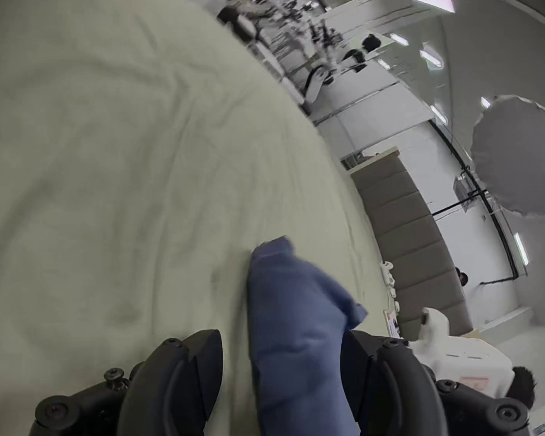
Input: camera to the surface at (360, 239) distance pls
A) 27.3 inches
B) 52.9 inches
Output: A)
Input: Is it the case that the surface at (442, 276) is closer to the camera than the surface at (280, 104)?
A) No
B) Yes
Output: A)
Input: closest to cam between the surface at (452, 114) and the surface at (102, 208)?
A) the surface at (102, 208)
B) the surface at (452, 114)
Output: A)
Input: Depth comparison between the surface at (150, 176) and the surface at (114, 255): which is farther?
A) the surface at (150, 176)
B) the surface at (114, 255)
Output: A)
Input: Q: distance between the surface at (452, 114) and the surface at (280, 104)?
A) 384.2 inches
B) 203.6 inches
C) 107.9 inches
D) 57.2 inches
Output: A)
